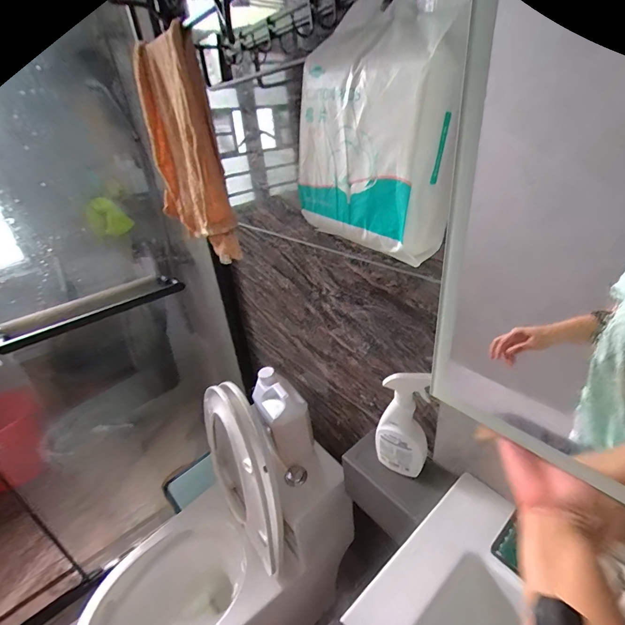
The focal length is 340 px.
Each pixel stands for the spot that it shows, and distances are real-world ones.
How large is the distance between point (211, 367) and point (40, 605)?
1.031m

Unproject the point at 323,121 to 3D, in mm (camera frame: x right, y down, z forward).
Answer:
(14, -236, 422)

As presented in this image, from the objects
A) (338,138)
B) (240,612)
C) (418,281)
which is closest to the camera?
(338,138)

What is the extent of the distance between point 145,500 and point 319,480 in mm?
1064

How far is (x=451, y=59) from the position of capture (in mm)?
316

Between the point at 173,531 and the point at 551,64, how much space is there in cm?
186.4

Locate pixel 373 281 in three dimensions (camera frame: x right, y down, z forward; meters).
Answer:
(0.115, -0.059, 0.640)

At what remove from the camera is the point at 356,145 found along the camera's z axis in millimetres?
395

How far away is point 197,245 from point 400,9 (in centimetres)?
116.4

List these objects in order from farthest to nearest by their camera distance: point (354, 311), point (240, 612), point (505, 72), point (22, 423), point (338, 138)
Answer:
point (22, 423) > point (505, 72) > point (240, 612) > point (354, 311) > point (338, 138)

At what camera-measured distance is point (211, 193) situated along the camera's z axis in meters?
0.583

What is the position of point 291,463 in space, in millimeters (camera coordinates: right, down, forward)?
(-58, 409, 923)

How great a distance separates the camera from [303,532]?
840 millimetres

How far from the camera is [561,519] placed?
31.5 cm

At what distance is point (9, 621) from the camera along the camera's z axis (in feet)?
3.732

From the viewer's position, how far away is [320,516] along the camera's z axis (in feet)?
2.834

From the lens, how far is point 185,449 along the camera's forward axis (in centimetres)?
168.1

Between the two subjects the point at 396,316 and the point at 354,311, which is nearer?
the point at 396,316

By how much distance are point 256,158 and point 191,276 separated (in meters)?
1.560

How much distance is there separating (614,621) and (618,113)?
146.8 cm

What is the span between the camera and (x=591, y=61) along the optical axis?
107.2 centimetres

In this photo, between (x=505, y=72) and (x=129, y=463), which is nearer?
(x=505, y=72)

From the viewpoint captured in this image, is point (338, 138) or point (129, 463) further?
point (129, 463)
